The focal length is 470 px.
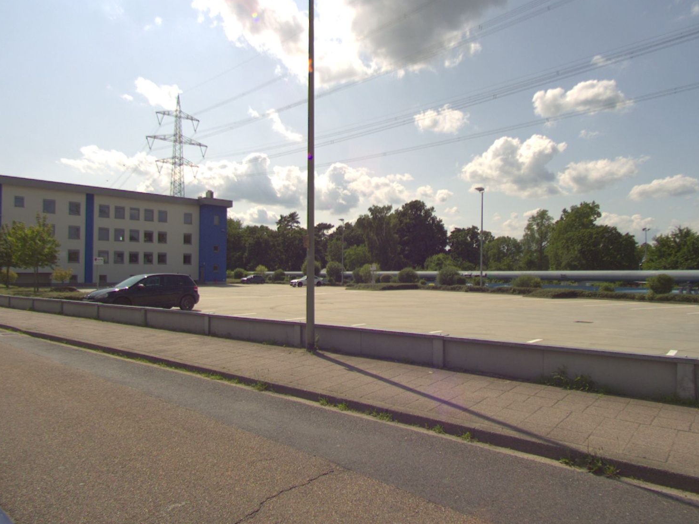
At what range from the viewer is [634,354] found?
28.9 ft

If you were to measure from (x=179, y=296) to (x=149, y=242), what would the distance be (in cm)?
6106

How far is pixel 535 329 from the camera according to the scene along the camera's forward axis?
13.5 metres

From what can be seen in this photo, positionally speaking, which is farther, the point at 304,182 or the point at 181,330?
the point at 181,330

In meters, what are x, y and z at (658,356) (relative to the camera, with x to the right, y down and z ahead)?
(5.51, 1.65, 8.48)

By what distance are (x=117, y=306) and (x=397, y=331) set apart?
26.5 feet

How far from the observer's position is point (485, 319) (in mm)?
16886

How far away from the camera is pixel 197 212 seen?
7323cm

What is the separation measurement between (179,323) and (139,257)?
6089cm

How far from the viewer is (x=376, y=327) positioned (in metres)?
13.5

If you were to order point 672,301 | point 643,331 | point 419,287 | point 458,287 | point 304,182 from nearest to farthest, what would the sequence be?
1. point 304,182
2. point 643,331
3. point 672,301
4. point 458,287
5. point 419,287

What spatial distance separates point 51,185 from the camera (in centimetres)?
5869

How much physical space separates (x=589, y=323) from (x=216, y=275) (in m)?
63.9

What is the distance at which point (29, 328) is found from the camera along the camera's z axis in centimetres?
1325

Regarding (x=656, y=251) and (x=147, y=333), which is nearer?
(x=147, y=333)

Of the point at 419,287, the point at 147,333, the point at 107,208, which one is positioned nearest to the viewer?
the point at 147,333

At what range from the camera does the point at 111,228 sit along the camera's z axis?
6428 centimetres

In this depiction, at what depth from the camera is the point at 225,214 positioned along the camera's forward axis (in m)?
74.2

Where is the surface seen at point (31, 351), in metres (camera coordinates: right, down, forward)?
(-6.39, 1.74, 9.49)

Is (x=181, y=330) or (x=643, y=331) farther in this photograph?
(x=643, y=331)

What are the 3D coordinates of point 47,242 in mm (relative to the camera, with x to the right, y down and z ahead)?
(-15502, -992, 24177)

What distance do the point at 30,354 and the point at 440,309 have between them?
1609 cm

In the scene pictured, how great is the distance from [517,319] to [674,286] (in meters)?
15.1
